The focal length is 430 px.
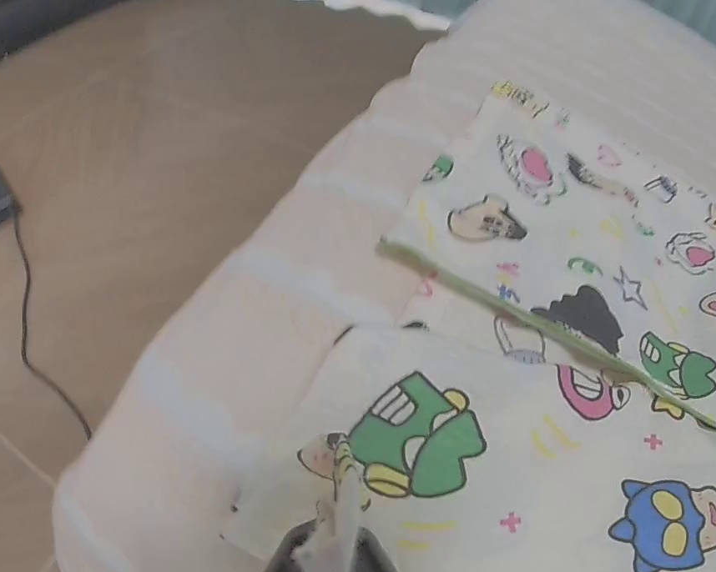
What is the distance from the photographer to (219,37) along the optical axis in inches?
49.11

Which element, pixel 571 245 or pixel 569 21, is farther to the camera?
pixel 569 21

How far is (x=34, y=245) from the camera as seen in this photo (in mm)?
668

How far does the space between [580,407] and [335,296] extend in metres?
0.12

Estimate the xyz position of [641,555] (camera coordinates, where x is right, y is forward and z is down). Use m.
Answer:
(0.112, 0.133, 0.102)

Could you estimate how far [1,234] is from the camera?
2.184 feet

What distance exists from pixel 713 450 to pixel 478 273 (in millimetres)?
141

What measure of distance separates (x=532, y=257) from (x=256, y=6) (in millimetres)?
1684

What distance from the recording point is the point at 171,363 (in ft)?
0.56

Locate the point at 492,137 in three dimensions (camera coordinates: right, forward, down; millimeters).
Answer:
(95, 292, -104)

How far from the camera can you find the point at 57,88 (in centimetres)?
97.0

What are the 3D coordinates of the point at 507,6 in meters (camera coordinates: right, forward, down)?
(0.228, 0.573, -0.420)

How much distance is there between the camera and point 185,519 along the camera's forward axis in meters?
0.13

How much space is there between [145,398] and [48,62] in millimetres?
1440

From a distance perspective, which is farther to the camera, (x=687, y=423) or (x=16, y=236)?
(x=16, y=236)

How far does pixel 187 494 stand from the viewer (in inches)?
5.24

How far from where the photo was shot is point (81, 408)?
526 millimetres

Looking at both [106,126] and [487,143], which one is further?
[106,126]

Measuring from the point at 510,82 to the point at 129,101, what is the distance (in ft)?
3.23

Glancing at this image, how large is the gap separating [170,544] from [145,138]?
96.3 cm

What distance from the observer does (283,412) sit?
154mm

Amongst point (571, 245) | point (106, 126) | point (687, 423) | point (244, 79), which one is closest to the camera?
point (687, 423)

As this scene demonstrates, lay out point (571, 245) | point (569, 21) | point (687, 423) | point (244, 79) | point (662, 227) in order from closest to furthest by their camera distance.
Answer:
point (687, 423) < point (571, 245) < point (662, 227) < point (569, 21) < point (244, 79)
